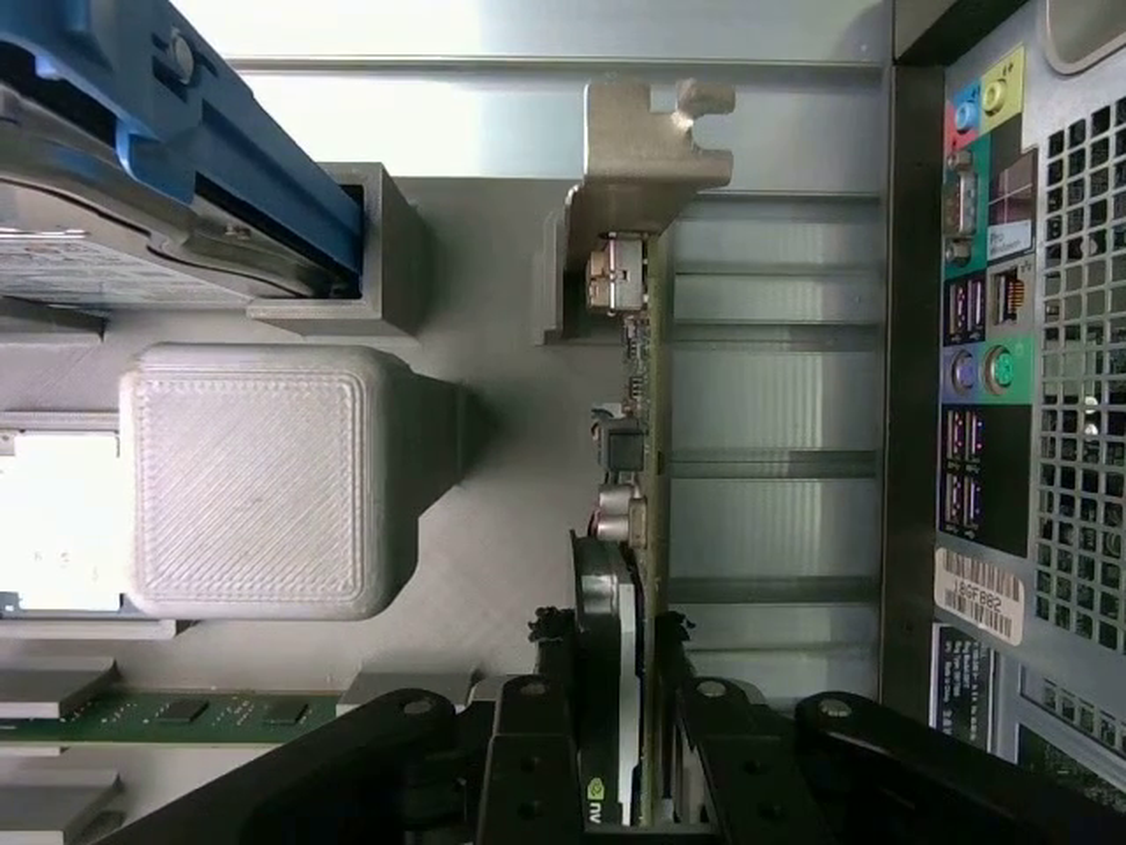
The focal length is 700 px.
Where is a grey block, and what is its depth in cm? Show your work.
Location: (254, 476)
Endpoints: (300, 345), (300, 620)
Size in pixels = 620 - 345 = 275 px
Physical size: about 2.8 cm
Depth = focal length * physical size / size in pixels = 700 * 2.8 / 275 = 7.1 cm
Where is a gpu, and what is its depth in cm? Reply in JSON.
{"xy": [628, 442], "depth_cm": 14.5}
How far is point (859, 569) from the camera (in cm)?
21.6
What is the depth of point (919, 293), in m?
0.20
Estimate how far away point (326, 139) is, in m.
0.21
